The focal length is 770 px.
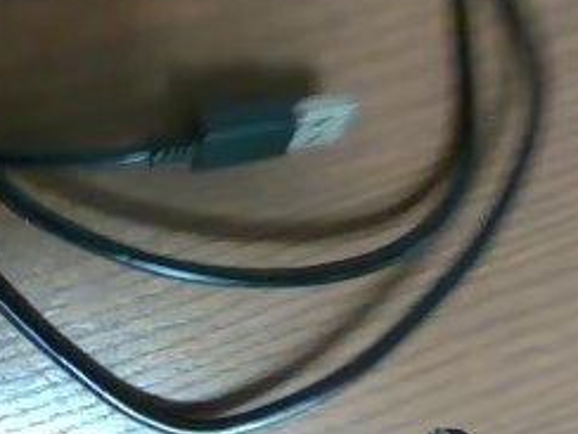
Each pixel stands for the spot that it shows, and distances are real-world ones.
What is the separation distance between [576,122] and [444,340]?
0.203 feet

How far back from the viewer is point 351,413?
0.606ft

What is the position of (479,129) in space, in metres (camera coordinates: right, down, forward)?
(0.043, -0.021, 0.192)

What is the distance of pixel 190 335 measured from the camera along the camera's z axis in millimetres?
168

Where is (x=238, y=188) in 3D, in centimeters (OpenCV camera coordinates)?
(-1.1, -0.6, 16.9)

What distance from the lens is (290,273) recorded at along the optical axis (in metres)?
0.173

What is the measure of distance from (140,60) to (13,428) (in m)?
0.081

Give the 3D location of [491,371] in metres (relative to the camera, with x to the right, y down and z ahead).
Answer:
(0.047, 0.037, 0.199)

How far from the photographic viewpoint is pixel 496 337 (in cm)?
19.9

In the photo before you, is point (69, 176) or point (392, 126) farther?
point (392, 126)

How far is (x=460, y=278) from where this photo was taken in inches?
7.60

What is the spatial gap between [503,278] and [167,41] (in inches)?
3.88

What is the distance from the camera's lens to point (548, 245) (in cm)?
20.3

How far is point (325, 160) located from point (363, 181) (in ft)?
0.034

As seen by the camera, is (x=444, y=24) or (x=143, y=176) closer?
(x=143, y=176)

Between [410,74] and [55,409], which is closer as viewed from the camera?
[55,409]

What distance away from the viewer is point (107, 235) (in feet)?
0.518

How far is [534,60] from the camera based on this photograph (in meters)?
0.197

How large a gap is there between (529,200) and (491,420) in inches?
2.12

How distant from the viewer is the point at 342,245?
0.592ft
